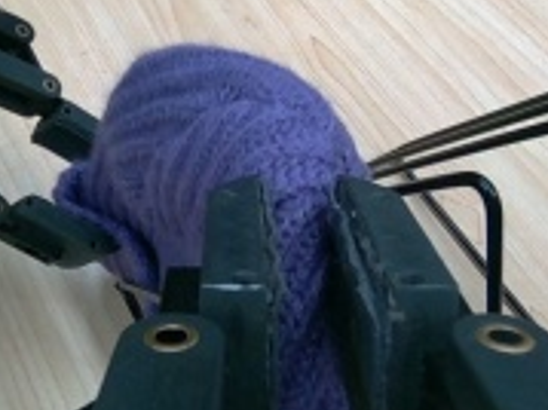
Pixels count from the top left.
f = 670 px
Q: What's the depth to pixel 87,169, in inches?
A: approx. 9.1 inches
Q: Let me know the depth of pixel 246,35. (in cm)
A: approx. 39.4 centimetres
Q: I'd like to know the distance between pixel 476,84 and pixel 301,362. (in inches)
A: approx. 12.7 inches
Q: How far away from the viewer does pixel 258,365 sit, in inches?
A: approx. 3.0 inches
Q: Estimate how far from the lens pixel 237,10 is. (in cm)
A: approx. 40.3 centimetres
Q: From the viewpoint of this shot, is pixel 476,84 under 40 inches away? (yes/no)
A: yes
